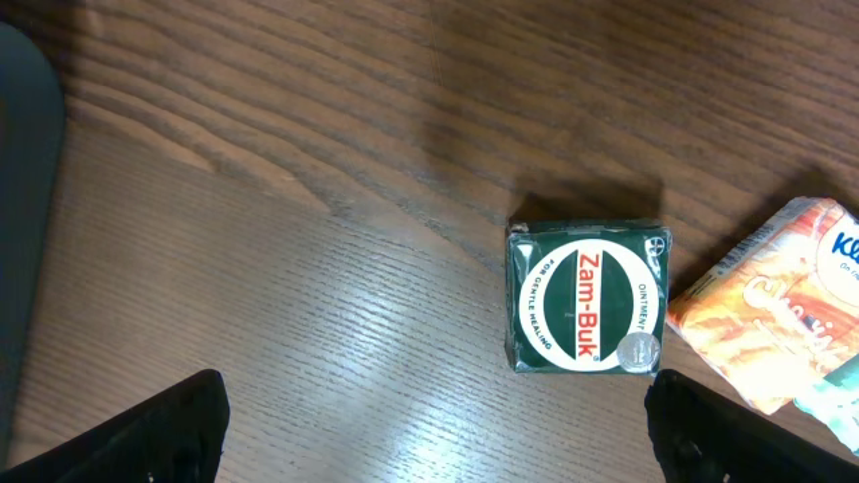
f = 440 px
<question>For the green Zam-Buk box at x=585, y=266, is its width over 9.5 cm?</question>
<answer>No.</answer>
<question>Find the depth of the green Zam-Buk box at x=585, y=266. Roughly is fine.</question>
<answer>0.17 m.</answer>
